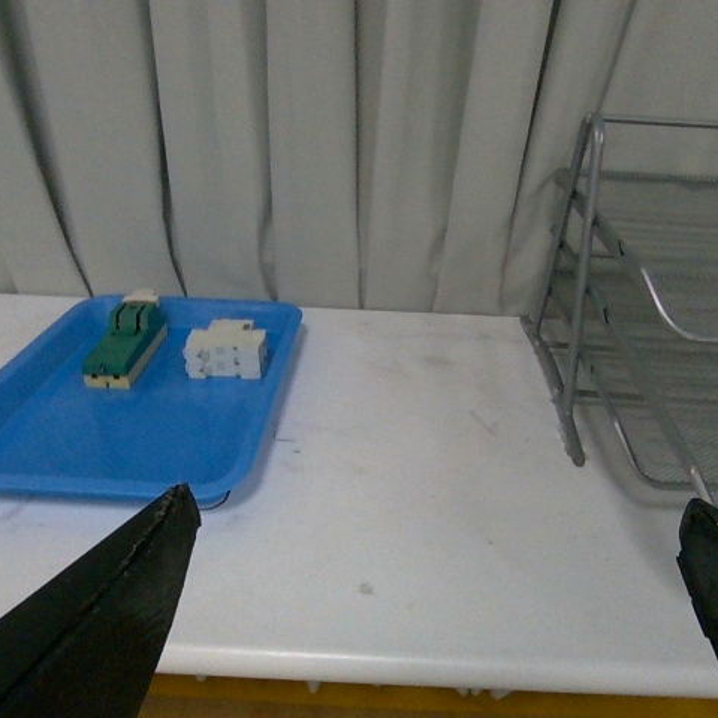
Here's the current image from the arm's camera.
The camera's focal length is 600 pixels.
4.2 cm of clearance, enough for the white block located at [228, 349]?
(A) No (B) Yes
A
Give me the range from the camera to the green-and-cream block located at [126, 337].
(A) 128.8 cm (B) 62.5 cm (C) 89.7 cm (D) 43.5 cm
B
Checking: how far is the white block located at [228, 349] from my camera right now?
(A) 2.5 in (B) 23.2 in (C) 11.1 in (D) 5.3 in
B
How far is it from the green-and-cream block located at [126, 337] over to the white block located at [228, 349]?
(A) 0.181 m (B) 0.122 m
B
